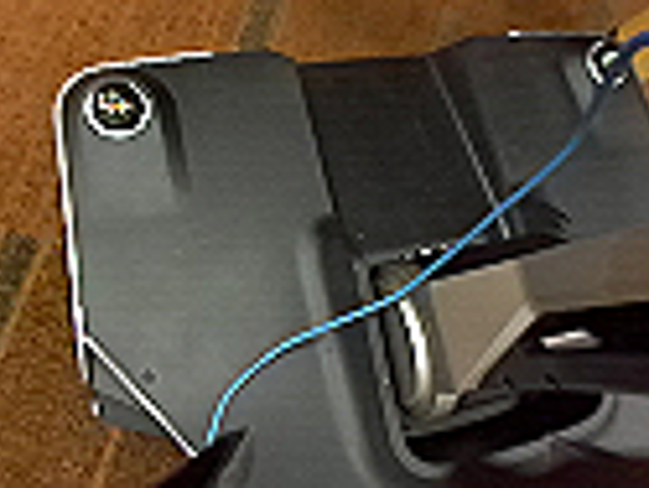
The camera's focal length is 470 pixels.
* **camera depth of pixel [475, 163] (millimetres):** 514
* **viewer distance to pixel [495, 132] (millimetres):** 499
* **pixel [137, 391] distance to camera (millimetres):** 362
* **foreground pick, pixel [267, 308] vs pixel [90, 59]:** pixel [267, 308]
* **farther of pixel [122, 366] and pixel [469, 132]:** pixel [469, 132]
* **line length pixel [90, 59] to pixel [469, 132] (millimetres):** 551
